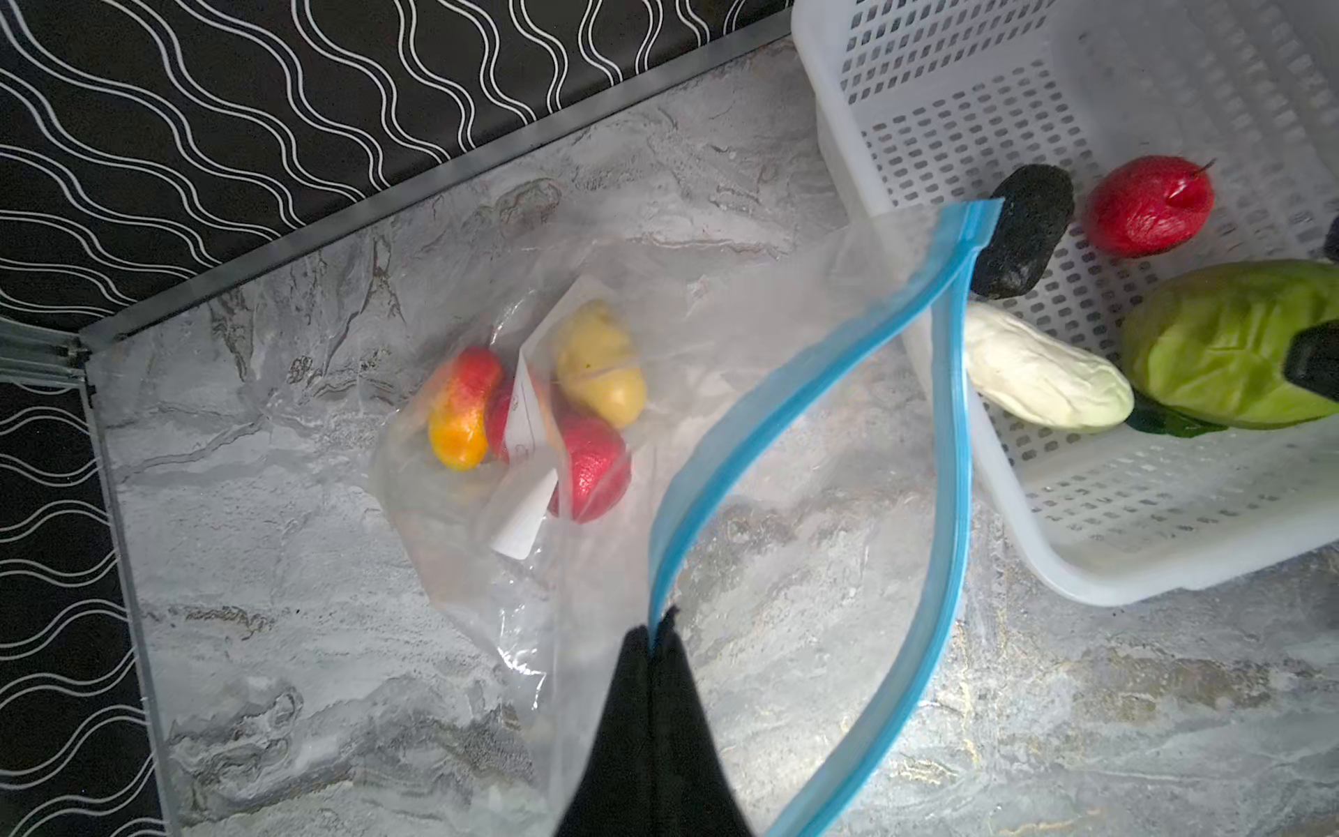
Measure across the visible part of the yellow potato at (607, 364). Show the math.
Real size ≈ 5.5 cm
Edges: (557, 378), (637, 356)
Size in the image = √((637 - 557)² + (378 - 356)²) = 83 px
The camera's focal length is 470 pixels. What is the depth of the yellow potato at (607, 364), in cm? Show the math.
Distance from the camera = focal length · real size / size in the image = 470 · 5.5 / 83 = 31.1 cm
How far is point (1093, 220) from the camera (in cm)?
31.0
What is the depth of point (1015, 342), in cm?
28.1
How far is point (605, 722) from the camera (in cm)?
7.2
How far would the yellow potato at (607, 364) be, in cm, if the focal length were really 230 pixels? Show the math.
Distance from the camera = focal length · real size / size in the image = 230 · 5.5 / 83 = 15.2 cm
